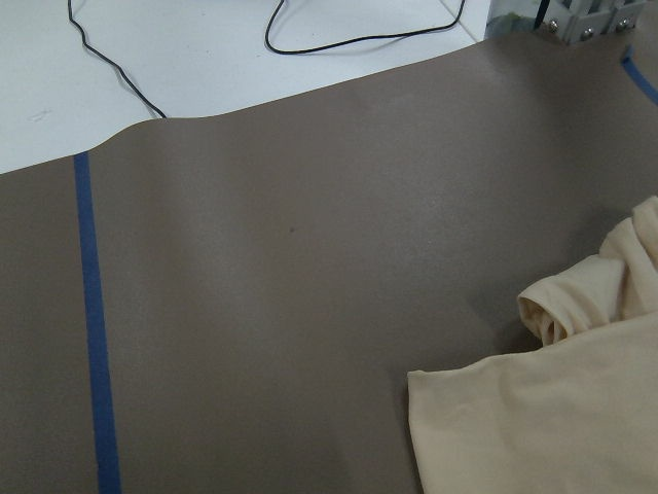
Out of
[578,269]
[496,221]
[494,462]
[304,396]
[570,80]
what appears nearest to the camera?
[494,462]

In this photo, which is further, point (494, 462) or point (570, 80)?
point (570, 80)

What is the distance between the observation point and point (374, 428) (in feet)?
0.75

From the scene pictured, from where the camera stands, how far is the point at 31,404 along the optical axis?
0.794 feet

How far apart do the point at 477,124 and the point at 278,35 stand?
1.109 ft

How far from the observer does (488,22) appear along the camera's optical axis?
43.4cm

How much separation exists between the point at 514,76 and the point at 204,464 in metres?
0.33

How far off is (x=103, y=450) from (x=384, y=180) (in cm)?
21.7

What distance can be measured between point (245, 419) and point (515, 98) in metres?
0.28

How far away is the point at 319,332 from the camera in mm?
256

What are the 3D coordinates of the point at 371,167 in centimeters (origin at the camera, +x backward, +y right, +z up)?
(-31.6, 2.8, 5.5)

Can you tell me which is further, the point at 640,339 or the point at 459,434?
the point at 640,339

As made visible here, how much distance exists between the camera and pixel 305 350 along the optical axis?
0.823ft

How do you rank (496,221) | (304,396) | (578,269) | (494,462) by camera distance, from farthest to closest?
(496,221)
(578,269)
(304,396)
(494,462)

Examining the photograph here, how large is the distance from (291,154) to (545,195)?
16.6 cm

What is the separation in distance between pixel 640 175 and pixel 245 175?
25.4cm

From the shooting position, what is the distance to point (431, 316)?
10.13 inches

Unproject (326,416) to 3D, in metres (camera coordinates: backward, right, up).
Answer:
(-0.232, -0.002, -0.081)

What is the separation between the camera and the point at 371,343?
0.25 m

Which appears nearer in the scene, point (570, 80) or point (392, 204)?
point (392, 204)

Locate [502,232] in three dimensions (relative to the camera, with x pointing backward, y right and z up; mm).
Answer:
(-285, 103, 11)

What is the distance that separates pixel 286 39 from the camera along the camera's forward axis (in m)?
0.57

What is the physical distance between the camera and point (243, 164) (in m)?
0.32
